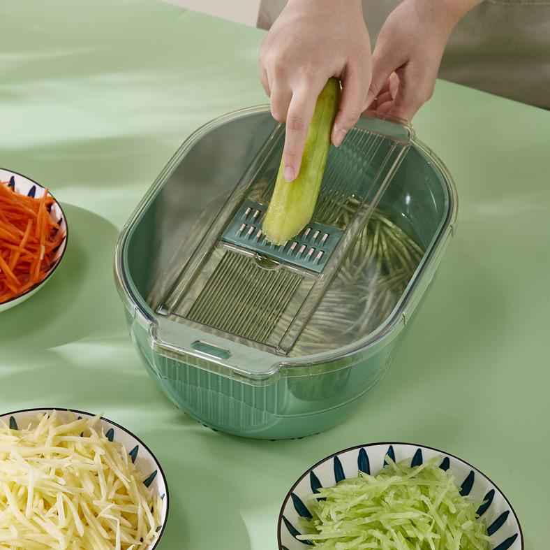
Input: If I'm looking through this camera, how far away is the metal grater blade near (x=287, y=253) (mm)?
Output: 883 mm
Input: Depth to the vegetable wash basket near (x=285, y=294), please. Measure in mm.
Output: 856 mm
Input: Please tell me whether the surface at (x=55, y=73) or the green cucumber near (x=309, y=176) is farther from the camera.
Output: The surface at (x=55, y=73)
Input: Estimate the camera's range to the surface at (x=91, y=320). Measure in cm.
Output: 93.7 cm
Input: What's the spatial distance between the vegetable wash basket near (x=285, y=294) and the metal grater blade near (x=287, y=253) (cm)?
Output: 4.0 cm
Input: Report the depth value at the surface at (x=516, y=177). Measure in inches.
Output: 42.0 in
